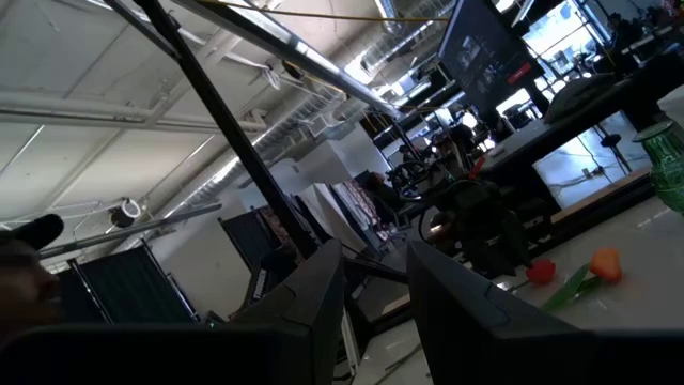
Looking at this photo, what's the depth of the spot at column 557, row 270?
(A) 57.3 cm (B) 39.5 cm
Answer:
A
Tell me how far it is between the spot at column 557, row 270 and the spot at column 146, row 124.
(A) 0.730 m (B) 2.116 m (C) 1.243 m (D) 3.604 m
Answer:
D
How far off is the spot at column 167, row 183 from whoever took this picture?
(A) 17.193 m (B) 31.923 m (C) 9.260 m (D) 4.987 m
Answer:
D
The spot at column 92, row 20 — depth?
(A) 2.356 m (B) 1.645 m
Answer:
A
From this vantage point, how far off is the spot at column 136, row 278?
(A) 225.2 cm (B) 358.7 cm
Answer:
A
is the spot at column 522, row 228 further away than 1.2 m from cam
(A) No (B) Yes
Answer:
A
